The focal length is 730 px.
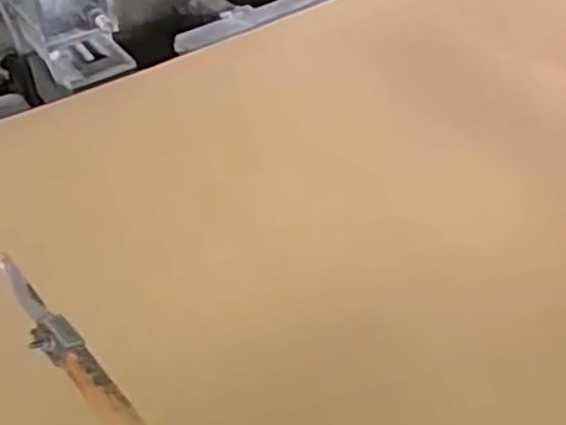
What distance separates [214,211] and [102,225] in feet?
0.425

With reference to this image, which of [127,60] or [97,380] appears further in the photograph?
[127,60]

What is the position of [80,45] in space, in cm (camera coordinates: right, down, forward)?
(-38.9, -32.0, 135.8)

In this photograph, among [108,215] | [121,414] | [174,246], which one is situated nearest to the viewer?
[121,414]

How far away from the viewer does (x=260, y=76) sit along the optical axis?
137.4 centimetres

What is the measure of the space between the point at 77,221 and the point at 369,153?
0.353m

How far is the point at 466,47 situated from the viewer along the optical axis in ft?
4.702

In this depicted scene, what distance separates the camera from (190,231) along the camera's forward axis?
0.739 metres

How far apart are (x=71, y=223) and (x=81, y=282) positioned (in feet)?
0.537

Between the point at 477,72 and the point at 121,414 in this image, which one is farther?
the point at 477,72

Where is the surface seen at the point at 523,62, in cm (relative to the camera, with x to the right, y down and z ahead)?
(44.9, -28.2, 140.1)

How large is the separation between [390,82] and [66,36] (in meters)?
0.624

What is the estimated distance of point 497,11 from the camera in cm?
145.8

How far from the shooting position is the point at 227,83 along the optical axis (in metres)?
1.342

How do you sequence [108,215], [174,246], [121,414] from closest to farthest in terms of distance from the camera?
1. [121,414]
2. [174,246]
3. [108,215]

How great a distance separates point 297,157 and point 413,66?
0.664 m

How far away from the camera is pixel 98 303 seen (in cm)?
64.3

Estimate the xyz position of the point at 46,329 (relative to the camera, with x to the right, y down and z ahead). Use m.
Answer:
(-0.164, 0.081, 0.496)

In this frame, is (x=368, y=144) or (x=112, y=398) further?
(x=368, y=144)

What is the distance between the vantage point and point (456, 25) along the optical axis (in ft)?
4.776

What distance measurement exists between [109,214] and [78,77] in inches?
22.94

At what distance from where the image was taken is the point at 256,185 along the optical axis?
2.632 feet

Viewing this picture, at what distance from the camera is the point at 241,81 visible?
135.0 cm
